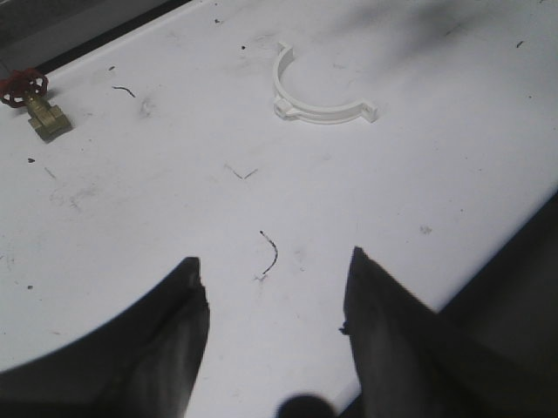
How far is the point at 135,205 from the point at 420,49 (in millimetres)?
374

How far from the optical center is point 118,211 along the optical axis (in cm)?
41.2

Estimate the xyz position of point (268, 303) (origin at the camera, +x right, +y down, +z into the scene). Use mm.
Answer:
(-10, 95, 357)

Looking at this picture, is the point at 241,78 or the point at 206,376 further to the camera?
the point at 241,78

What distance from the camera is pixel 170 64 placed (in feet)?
1.705

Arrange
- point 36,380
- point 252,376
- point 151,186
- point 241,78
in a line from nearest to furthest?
point 36,380 < point 252,376 < point 151,186 < point 241,78

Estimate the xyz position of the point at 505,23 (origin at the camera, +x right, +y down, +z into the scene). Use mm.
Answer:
(281, -208, 536)

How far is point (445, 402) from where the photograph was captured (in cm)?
6.7

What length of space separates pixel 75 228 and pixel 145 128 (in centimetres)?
12.9

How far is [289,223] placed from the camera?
1.303ft

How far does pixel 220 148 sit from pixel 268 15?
0.224 m

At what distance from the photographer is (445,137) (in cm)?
44.4

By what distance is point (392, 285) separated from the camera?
0.100m

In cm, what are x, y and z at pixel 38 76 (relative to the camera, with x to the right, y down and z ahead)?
(-26.1, -12.3, 46.7)

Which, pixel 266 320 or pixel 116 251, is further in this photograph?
pixel 116 251

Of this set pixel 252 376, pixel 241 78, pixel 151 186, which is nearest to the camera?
pixel 252 376

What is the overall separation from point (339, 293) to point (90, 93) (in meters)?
0.362

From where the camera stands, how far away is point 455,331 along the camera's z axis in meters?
0.081

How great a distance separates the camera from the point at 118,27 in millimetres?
555

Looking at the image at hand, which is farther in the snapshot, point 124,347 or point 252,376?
point 252,376

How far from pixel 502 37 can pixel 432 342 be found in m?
0.551

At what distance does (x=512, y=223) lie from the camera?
0.387m
